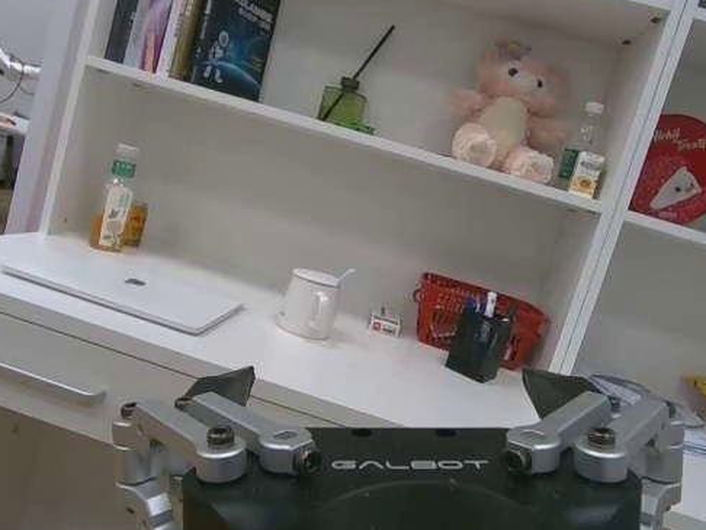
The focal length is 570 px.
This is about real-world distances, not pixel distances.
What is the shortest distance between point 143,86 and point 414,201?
0.639 metres

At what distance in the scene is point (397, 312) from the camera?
1174 millimetres

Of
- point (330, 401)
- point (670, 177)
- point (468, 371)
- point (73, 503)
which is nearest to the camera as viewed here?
point (330, 401)

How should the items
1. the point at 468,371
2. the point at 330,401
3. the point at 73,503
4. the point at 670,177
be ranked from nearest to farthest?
the point at 330,401
the point at 468,371
the point at 670,177
the point at 73,503

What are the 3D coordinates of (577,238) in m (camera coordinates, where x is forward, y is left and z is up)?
(1.060, -0.423, 0.050)

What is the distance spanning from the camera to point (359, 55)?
119.3cm

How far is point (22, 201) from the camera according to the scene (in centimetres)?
132.8

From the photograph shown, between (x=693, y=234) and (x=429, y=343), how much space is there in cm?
49.3

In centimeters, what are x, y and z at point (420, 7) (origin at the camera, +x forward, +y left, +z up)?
(116.4, -14.1, 53.7)

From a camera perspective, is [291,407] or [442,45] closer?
[291,407]

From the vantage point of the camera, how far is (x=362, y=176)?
4.024 ft

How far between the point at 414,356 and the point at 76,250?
630mm

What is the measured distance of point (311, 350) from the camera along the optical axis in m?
0.862

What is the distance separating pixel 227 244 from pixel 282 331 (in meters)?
0.436

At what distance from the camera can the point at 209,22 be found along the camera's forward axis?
1.041 metres

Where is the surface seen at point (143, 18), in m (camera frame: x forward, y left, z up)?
(1.075, 0.402, 0.474)

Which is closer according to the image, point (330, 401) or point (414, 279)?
point (330, 401)

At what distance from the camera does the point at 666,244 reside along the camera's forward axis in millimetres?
1171

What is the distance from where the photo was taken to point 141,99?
124.8 cm

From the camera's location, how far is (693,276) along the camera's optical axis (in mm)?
1174

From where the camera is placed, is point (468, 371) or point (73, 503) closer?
point (468, 371)

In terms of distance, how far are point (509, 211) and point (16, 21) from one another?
17.653 ft

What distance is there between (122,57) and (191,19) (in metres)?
0.167
